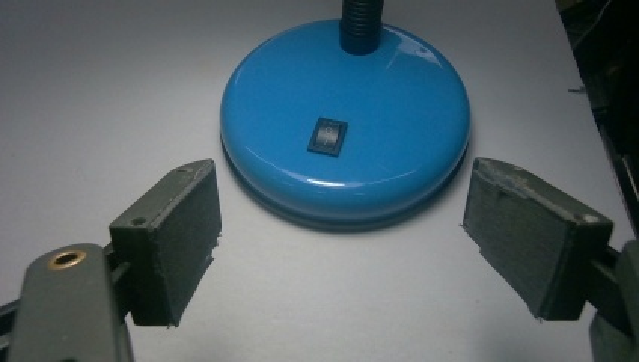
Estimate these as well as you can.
What's the range from the camera to the point at column 514, row 119? -> ~19.7 cm
Is the small black rocker switch at column 327, row 136 at less than 30 cm from the camera? True or false? -> true
The point at column 225, row 67 is how far from the camera? -> ~22.7 cm
Order the point at column 23, row 138 and the point at column 250, row 130 by distance to the camera: which is closest? -> the point at column 250, row 130
Would the point at column 449, row 49 be farther from the viewpoint than the point at column 443, row 151? True or false? -> true
The point at column 398, row 311: less than 6.6 cm from camera? True or false? -> false
